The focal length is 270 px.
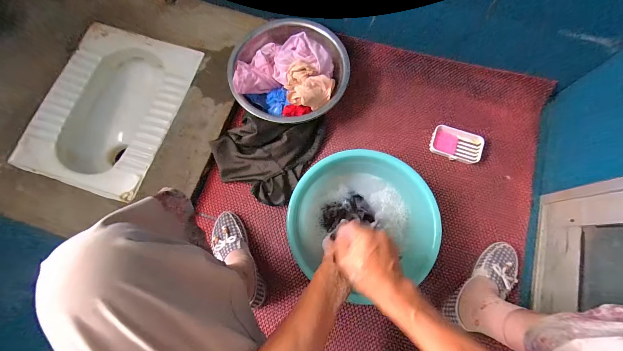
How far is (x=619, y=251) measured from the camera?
19.25 inches

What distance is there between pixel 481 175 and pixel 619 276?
0.31m

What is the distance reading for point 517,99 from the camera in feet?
2.36

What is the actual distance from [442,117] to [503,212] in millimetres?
298

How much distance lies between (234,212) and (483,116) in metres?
0.73

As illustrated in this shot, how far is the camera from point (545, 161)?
0.69 m

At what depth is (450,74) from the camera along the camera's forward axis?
2.521 ft

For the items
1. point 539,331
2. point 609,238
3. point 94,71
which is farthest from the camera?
point 94,71

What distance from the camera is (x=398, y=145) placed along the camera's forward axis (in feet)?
2.46

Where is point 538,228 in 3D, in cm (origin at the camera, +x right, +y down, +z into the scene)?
(56.3, 13.1, 65.6)

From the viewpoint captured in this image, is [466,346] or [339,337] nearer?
[466,346]

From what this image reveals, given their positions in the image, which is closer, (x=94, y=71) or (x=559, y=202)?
(x=559, y=202)

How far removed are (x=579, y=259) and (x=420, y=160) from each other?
38.2cm

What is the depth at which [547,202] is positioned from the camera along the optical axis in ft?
2.10

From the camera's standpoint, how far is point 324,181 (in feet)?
2.19

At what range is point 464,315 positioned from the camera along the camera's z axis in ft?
1.81

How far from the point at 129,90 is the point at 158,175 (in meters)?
0.34

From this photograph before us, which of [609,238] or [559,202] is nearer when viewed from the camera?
[609,238]

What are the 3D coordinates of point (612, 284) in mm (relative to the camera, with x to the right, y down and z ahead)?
(550, 200, 484)

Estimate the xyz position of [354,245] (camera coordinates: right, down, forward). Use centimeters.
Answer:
(6.2, 10.1, 38.0)

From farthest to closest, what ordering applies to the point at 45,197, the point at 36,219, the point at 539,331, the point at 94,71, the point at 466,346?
the point at 94,71 → the point at 45,197 → the point at 36,219 → the point at 539,331 → the point at 466,346

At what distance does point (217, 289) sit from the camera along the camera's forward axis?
0.32 meters

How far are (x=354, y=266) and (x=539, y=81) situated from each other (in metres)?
0.75
